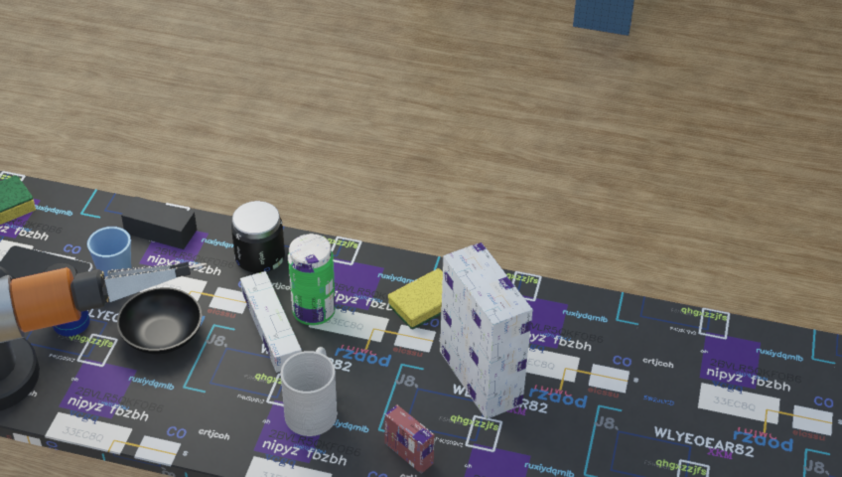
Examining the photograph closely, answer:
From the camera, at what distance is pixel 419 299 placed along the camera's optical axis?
88.29 inches

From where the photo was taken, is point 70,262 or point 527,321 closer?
point 527,321

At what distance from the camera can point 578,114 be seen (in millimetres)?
3821

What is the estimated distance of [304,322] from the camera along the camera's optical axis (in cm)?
222.8

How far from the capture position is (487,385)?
2.051 meters

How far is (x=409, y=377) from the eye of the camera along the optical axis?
2.163 meters

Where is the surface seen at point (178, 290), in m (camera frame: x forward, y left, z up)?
(2.235, 0.398, -0.085)

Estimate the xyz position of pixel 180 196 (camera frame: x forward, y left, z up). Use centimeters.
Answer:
(356.5, 62.9, 11.0)

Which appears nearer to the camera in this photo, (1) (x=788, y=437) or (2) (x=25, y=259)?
(1) (x=788, y=437)

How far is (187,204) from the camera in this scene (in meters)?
3.544

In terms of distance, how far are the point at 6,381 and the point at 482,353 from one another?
0.734 meters

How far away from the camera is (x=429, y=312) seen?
7.318 ft

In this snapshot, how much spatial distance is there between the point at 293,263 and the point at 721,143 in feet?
6.292

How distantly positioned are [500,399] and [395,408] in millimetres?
172

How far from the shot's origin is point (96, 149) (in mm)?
3689

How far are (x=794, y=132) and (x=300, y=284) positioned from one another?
2.061 meters

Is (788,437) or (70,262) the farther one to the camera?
(70,262)

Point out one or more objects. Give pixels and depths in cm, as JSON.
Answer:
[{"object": "bowl", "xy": [159, 320], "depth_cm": 223.4}]
